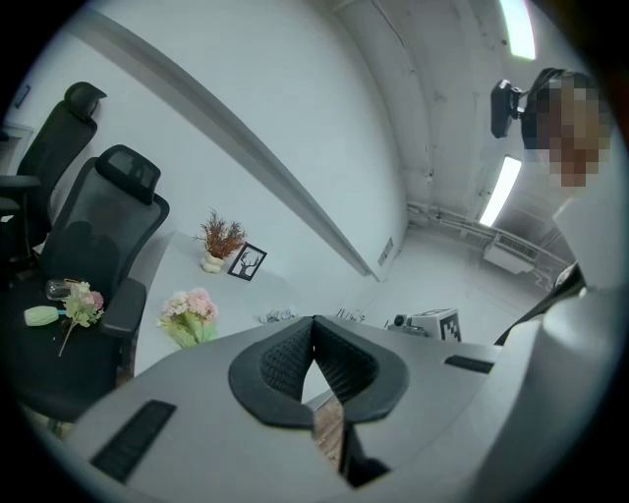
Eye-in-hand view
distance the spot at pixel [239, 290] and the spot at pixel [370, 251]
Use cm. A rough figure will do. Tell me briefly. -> Just about 192 centimeters.
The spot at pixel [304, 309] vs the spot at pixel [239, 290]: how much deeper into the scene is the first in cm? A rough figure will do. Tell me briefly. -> It's 29 centimeters farther away.
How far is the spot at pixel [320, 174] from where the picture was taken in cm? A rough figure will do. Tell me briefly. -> 109 centimeters, roughly.
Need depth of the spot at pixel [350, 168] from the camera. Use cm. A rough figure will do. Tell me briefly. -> The depth is 127 centimeters.
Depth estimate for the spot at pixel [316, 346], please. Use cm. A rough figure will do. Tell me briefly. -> Around 10 centimeters.
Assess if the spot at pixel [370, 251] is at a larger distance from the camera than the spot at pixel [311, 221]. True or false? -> True.
